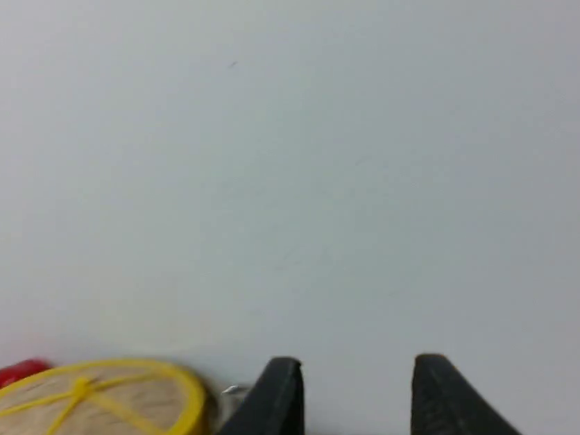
Prompt: Work out how far the point at (456,320) is from the camera's viewpoint.
(A) 0.654 m
(B) 1.014 m
(C) 1.571 m
(D) 0.422 m
Response: A

Prompt: does the yellow-rimmed woven bamboo lid at (78,421) exceed 0.2 m in distance from the camera
(A) Yes
(B) No
Response: A

Prompt: Calculate the distance from the yellow-rimmed woven bamboo lid at (78,421) to the point at (96,132).
(A) 0.136 m
(B) 0.647 m
(C) 0.297 m
Response: C

Prompt: How far back from the lens is the point at (547,302)?
(A) 0.187 m
(B) 0.623 m
(C) 0.417 m
(D) 0.279 m
Response: B

Prompt: How far off is the point at (96,132) from whoever took this picture?
(A) 1.423 m
(B) 0.693 m
(C) 2.921 m
Response: B

